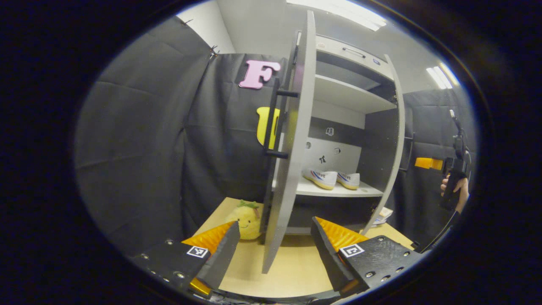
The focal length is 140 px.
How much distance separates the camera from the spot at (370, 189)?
Maybe 50.5 centimeters.
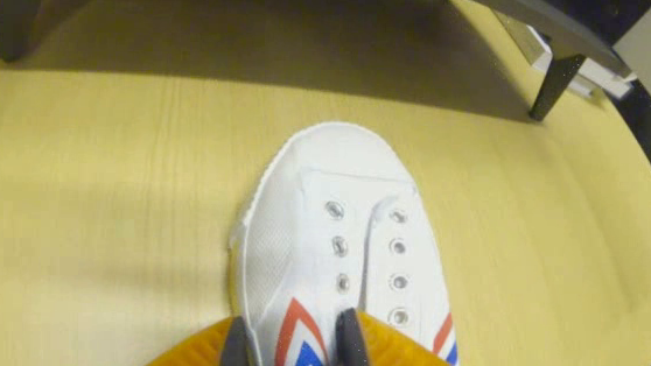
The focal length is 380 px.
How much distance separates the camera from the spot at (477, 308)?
Maybe 18.9 centimeters.
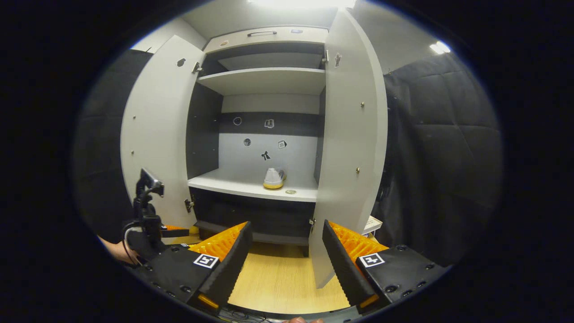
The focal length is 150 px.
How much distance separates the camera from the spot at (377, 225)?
Maybe 55.9 centimeters.
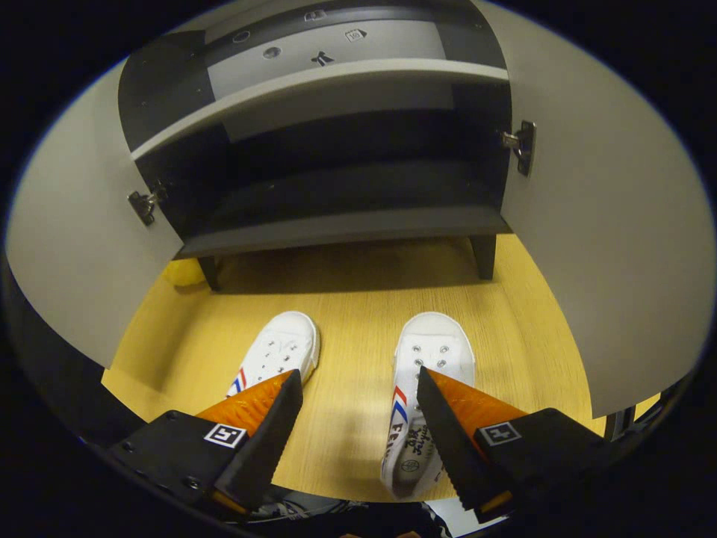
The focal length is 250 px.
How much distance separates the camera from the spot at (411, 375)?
Maybe 20.3 centimeters.
